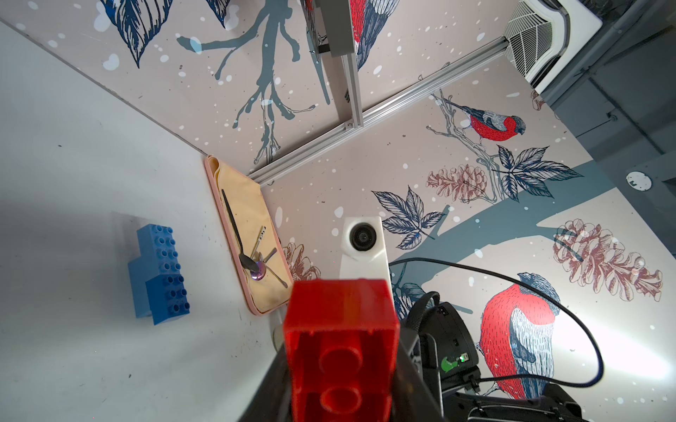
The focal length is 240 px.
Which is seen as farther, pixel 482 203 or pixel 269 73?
pixel 482 203

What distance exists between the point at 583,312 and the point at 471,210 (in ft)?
1.11

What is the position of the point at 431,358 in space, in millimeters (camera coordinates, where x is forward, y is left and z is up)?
(209, -84, -126)

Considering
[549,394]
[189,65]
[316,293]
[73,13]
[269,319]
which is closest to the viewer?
[316,293]

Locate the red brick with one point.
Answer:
(340,350)

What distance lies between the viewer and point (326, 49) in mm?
371

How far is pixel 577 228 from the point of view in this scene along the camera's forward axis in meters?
0.63

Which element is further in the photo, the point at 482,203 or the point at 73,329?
the point at 482,203

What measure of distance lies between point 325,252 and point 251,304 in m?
0.30

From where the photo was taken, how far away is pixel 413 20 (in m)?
0.58

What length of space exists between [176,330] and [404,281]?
0.56 m

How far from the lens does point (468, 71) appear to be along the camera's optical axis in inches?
30.78

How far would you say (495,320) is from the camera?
62.4 centimetres

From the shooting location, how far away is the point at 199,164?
1.778 ft

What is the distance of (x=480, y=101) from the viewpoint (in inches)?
29.78

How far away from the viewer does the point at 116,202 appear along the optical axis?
1.013ft

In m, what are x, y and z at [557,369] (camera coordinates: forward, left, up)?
(0.576, -0.538, -0.374)

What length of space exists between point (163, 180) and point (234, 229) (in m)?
0.18
